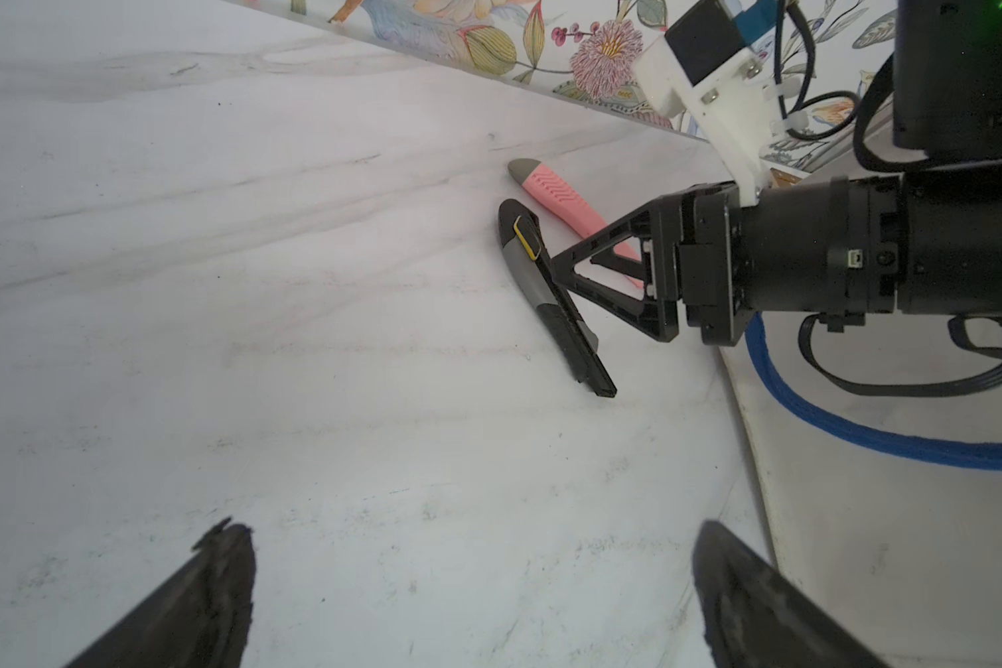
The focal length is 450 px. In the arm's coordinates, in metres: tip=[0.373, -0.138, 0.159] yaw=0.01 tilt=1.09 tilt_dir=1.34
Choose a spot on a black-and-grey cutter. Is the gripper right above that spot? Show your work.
Black-and-grey cutter: at (525, 253)
Spot straight below the gripper: (347, 580)
Offset right in the image ≈ 0.095 m
Offset up in the image ≈ 0.193 m
Image right, in the arm's axes = (cos(yaw), sin(yaw)) = (cos(0.01), sin(0.01)) = (1.000, 0.010)
Image up, in the arm's axes = (-sin(yaw), cos(yaw)) = (-0.010, 1.000)
Move = offset right × image right + offset up × image up = 0.095 × (1.000, 0.010) + 0.193 × (-0.010, 1.000) = (0.093, 0.194) m
Target = tip + move = (0.373, -0.138) + (0.093, 0.194) = (0.466, 0.056) m
Length of the move = √(0.093² + 0.194²) = 0.215 m
Lined up (within 0.02 m)? 0.215 ≥ 0.02, so no
